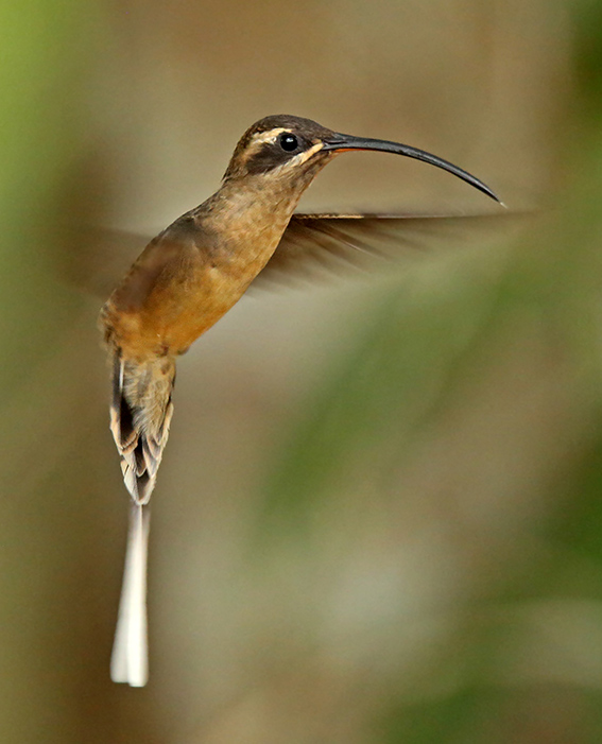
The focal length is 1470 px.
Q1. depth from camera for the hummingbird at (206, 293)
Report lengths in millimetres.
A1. About 308 millimetres.

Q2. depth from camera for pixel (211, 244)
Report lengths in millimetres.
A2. About 301 millimetres.

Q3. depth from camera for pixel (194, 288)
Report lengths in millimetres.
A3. About 309 millimetres.

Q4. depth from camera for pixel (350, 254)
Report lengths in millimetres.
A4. About 352 millimetres.

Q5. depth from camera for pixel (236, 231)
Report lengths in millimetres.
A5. About 300 millimetres.

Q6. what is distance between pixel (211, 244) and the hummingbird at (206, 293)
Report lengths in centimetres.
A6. About 1.2 centimetres.

